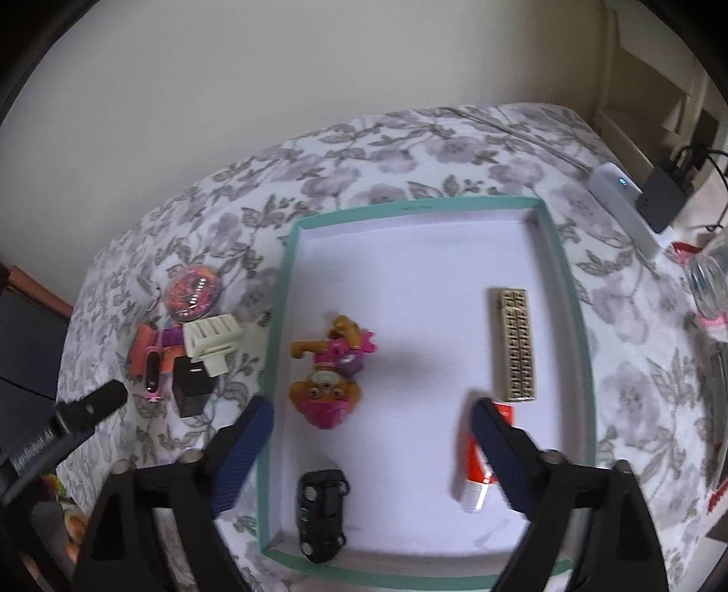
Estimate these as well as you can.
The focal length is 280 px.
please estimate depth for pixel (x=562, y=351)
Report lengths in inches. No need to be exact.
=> 7in
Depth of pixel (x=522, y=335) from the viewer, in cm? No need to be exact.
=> 17cm
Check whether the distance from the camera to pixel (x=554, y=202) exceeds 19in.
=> no
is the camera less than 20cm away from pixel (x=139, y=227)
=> no
